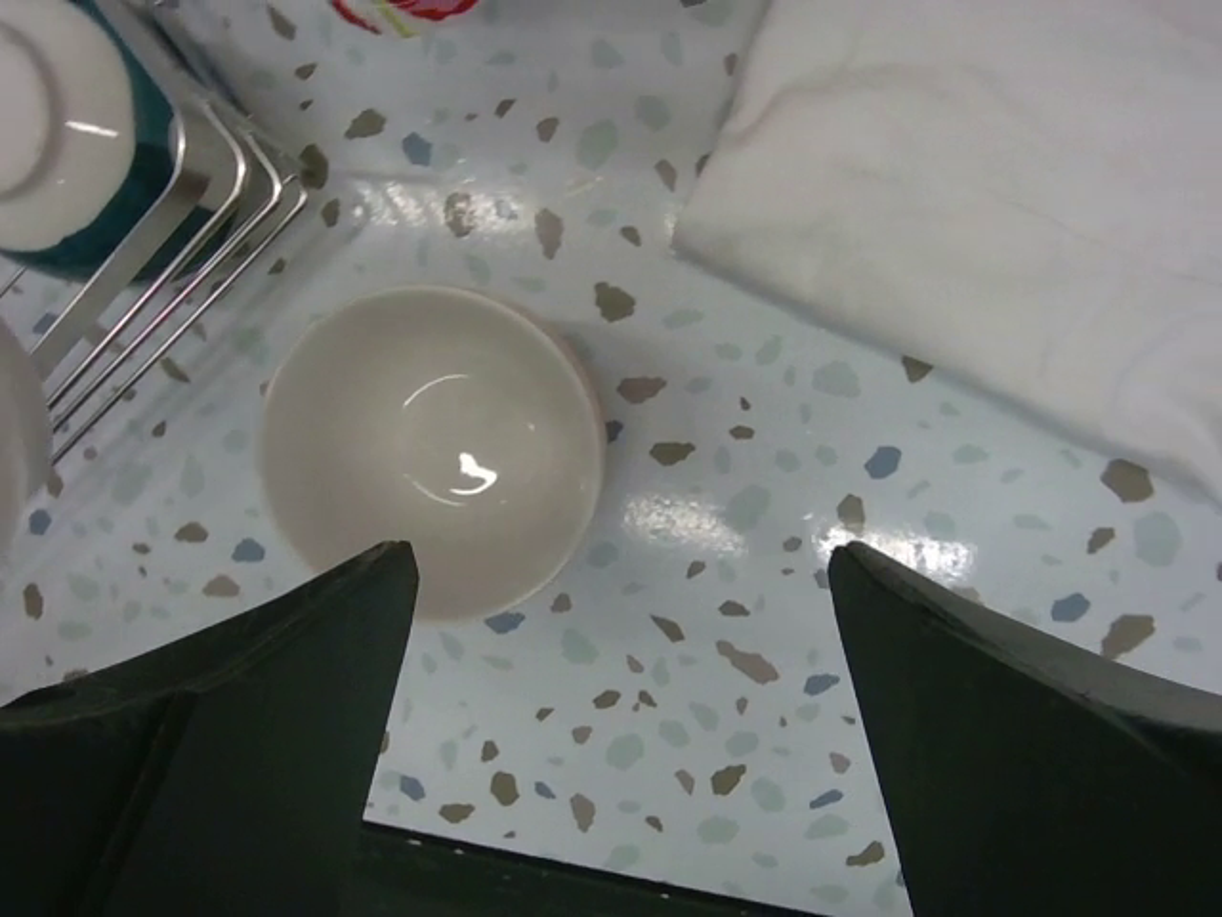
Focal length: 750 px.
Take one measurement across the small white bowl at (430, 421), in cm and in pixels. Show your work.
Actual size ≈ 11.5 cm
Edge pixels: (275, 376), (590, 517)
Size in pixels = √((590 - 275)² + (517 - 376)²) = 345 px
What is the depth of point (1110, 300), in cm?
27.0
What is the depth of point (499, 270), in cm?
32.7
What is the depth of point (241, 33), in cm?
32.6
